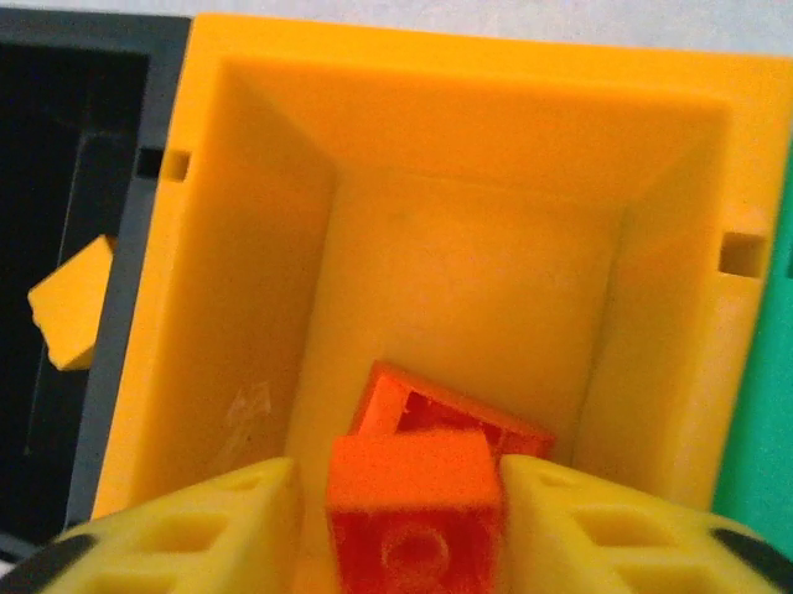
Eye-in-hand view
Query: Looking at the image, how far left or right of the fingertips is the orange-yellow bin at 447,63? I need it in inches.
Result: right: 0.4
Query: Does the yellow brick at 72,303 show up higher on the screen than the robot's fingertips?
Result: Yes
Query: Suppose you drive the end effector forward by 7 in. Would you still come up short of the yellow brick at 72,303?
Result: No
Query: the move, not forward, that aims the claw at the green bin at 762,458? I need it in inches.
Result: right: 2.4; up: 0.5
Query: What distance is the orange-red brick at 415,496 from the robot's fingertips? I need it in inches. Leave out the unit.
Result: 0.2
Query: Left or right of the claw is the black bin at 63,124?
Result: left
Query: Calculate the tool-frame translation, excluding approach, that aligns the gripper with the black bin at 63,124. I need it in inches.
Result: left: 5.4; up: 1.9
